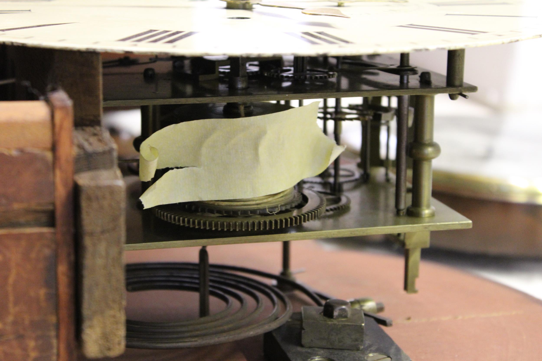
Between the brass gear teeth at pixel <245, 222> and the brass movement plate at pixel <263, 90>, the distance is 6 cm.
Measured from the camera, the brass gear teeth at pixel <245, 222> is 47 cm away.
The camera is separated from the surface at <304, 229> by 48 cm.
